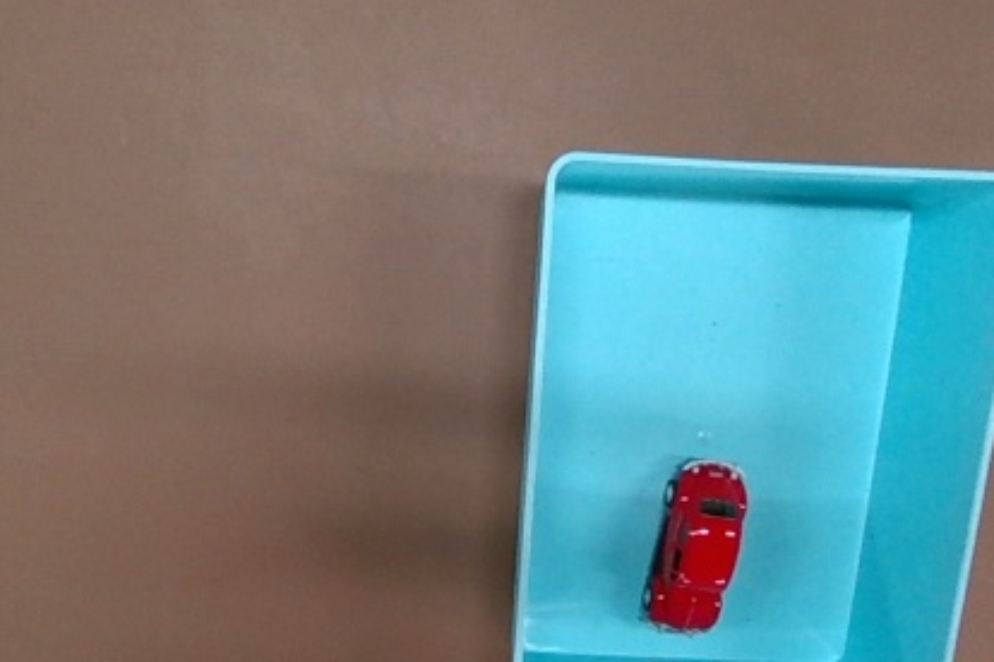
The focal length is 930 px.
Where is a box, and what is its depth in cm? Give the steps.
Location: (947, 456)
Opposite edges: (527, 445), (985, 474)
Size in the image = sqrt((985 - 527)^2 + (474 - 445)^2) = 459 px
Actual size ≈ 25.1 cm
Distance = focal length * actual size / size in the image = 930 * 25.1 / 459 = 50.9 cm
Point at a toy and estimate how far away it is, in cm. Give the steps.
Location: (699, 545)
Opposite edges: (679, 633), (717, 464)
Size in the image = sqrt((717 - 679)^2 + (633 - 464)^2) = 173 px
Actual size ≈ 10.8 cm
Distance = focal length * actual size / size in the image = 930 * 10.8 / 173 = 58.1 cm
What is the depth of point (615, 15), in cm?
52.8
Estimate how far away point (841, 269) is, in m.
0.559
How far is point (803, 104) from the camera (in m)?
0.538
